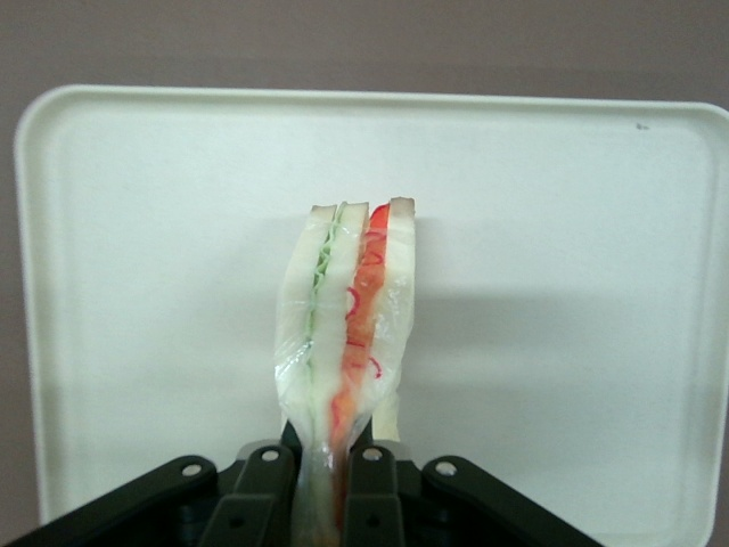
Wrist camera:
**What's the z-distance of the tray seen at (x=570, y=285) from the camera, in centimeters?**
24.3

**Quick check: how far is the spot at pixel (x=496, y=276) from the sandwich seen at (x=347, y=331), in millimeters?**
125

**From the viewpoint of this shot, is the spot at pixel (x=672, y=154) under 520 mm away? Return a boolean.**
true

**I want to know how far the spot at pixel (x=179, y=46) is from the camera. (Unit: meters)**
0.227

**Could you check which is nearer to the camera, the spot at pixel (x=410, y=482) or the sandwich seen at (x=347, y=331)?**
spot at pixel (x=410, y=482)

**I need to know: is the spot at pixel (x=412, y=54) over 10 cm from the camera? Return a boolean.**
true

